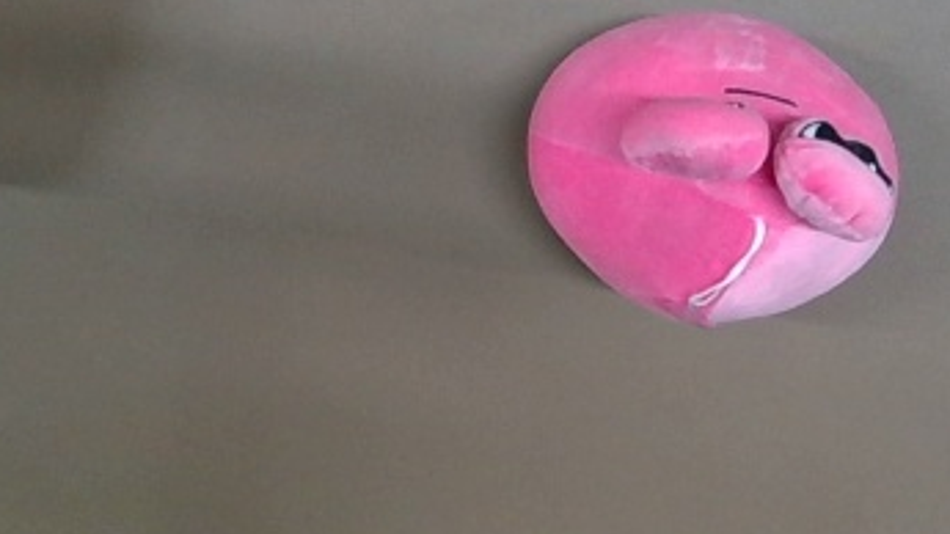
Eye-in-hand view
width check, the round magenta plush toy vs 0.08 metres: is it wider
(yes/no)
yes
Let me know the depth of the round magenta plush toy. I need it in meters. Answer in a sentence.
It's about 0.427 metres away.
